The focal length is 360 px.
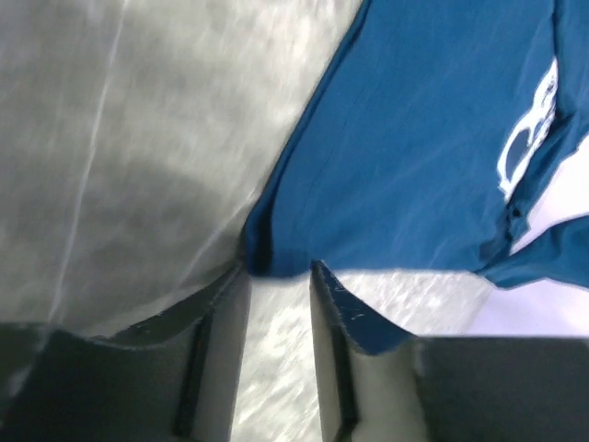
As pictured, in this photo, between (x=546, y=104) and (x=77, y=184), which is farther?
(x=546, y=104)

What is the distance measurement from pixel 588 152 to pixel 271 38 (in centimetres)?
85.3

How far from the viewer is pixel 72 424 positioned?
39 millimetres

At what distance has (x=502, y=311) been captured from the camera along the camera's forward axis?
2.468 feet

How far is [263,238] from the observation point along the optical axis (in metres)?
0.15

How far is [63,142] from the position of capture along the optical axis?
3.36 inches

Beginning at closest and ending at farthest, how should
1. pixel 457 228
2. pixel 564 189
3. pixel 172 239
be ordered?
pixel 172 239
pixel 457 228
pixel 564 189

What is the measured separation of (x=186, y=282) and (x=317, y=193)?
0.07 meters

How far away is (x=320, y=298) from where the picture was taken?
102mm

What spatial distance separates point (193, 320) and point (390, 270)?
0.21 m

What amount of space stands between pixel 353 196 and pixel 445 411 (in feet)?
0.52

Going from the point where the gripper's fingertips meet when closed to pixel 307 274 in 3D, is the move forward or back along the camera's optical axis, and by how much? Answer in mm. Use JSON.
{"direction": "forward", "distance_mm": 39}

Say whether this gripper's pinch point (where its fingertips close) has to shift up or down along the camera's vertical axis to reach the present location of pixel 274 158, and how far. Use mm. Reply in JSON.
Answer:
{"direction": "up", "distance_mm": 42}

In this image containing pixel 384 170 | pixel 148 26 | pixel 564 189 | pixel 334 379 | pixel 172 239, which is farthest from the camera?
pixel 564 189

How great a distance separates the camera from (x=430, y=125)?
0.21 metres

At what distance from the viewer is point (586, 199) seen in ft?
2.31

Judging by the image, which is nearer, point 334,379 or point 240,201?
point 334,379

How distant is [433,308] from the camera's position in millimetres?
434

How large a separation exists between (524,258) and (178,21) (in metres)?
0.47

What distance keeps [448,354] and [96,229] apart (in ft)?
0.32

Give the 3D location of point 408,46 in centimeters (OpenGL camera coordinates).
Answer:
(5.1, 7.9, -15.9)

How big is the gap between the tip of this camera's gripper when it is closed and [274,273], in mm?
18

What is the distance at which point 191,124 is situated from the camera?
0.11m

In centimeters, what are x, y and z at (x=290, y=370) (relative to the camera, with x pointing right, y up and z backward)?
(-0.2, -9.4, -23.0)

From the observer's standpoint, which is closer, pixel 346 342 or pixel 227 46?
pixel 346 342

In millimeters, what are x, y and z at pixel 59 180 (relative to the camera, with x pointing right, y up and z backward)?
(-58, 11, -88)

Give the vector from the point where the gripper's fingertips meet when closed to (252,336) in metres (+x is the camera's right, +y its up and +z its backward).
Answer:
(-0.014, -0.039, -0.032)
